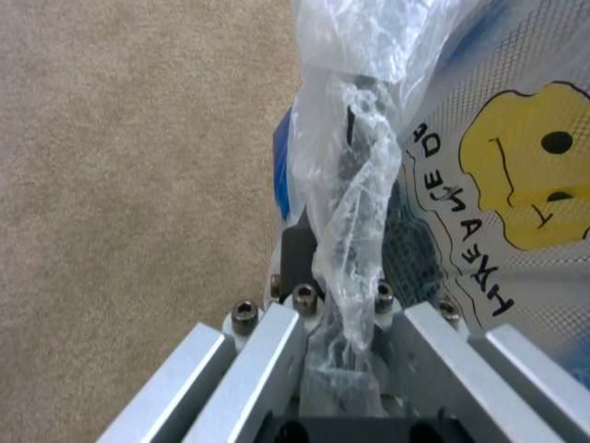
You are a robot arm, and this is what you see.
point (x=250, y=187) distance to camera = 0.450 metres.
farther from viewpoint point (x=58, y=219) vs the crinkly printed bag at (x=491, y=184) = Point (x=58, y=219).
point (x=27, y=213) range from camera = 0.369 metres.
closer one (point (x=254, y=195), point (x=102, y=265)) = Point (x=102, y=265).
camera-to-point (x=500, y=269) distance = 0.216 metres.
point-to-point distance the crinkly printed bag at (x=491, y=184)–point (x=27, y=213) = 0.495 metres.
point (x=233, y=163) distance from viewpoint = 0.453 metres.
